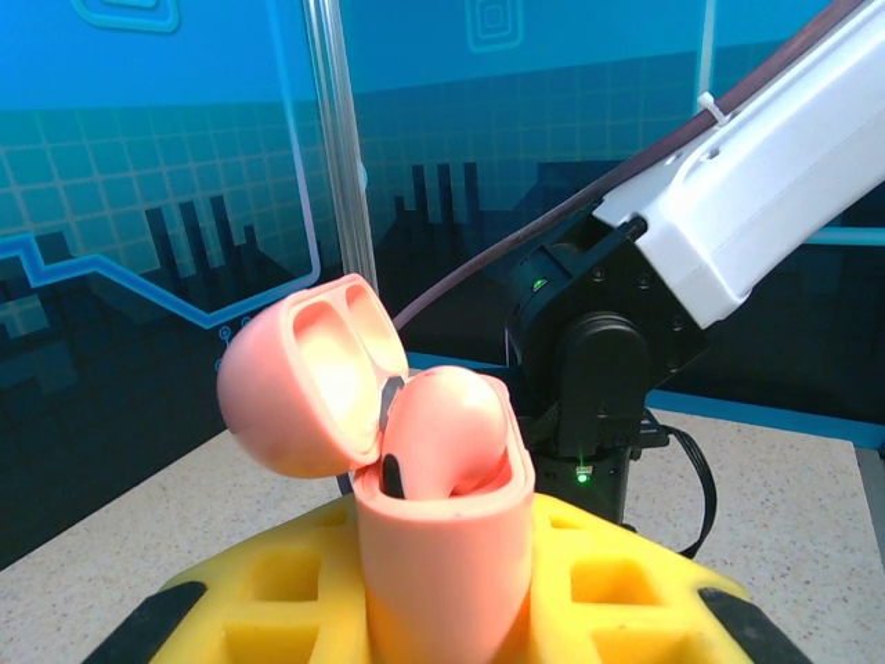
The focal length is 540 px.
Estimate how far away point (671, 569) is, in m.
0.065
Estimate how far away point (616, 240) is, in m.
0.200
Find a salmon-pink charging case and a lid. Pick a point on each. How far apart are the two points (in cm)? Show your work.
Salmon-pink charging case: at (437, 594), depth ≈ 5.5 cm
Lid: at (324, 418), depth ≈ 5.6 cm
Gap across the image ≈ 2.2 cm
Depth gap = 5.6 − 5.5 = 0.1 cm
Straight-line distance = √(gap across the image² + depth gap²) = √(2.2² + 0.1²) = 2.2 cm
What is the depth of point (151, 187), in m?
0.599
